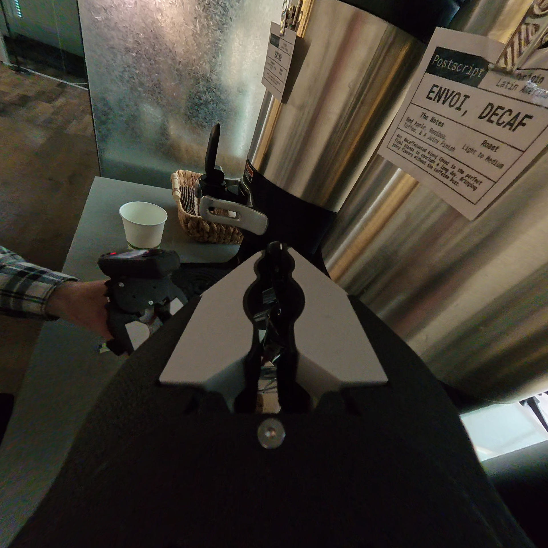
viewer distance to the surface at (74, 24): 3.847 metres.
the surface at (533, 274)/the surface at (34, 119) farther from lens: The surface at (34, 119).
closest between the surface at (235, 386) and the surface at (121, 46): The surface at (235, 386).
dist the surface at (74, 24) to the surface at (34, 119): 2.450 metres.
